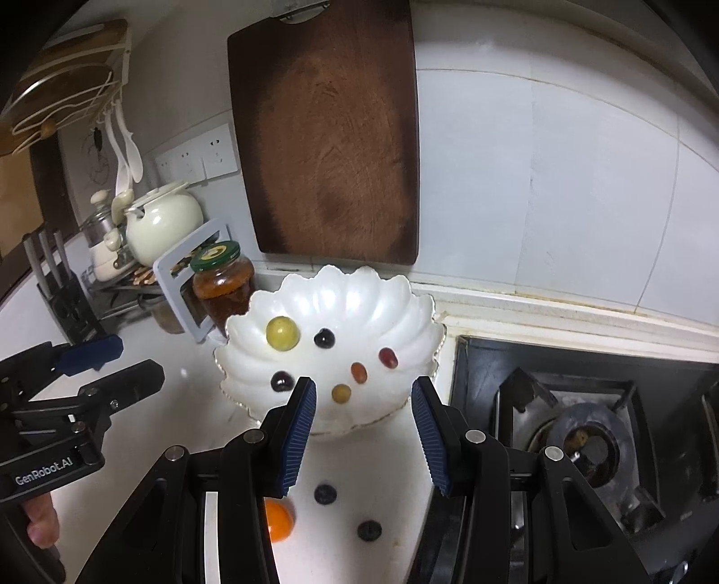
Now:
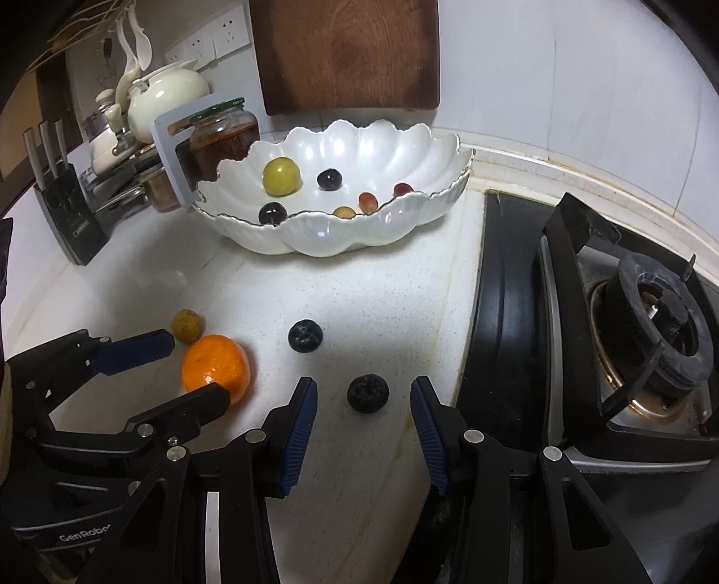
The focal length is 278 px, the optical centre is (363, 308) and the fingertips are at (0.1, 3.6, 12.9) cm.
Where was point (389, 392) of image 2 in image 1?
[382, 529]
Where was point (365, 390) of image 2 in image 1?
[368, 533]
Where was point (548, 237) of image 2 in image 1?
[500, 401]
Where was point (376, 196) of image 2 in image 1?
[366, 367]
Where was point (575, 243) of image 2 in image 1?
[522, 403]
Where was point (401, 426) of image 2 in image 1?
[391, 545]
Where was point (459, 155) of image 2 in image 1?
[434, 324]
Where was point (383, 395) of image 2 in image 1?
[378, 533]
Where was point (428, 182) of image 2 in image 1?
[409, 340]
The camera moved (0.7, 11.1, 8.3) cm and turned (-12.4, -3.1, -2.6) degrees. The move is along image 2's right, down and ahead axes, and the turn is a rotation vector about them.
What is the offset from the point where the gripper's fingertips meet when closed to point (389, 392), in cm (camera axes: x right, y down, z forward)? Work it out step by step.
Same point in image 1: (382, 529)
Lens distortion: too large to triangulate
Estimated depth ≈ 14.7 cm
Right of the camera ≈ 1.4 cm
Down from the camera ≈ 4.6 cm
Offset = (right, down, depth) - fingertips = (1.4, 4.6, 14.7) - (0.1, 3.6, 12.9) = (1.3, 1.0, 1.8) cm
Would the fingertips close on that exact spot? maybe
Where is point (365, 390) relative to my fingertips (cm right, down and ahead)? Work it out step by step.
Same point in image 1: (368, 533)
Lens distortion: too large to triangulate
Estimated depth ≈ 14.4 cm
Right of the camera ≈ 0.1 cm
Down from the camera ≈ 4.4 cm
Offset = (right, down, depth) - fingertips = (0.1, 4.4, 14.4) - (0.1, 3.6, 12.9) = (0.0, 0.8, 1.5) cm
Would the fingertips close on that exact spot? maybe
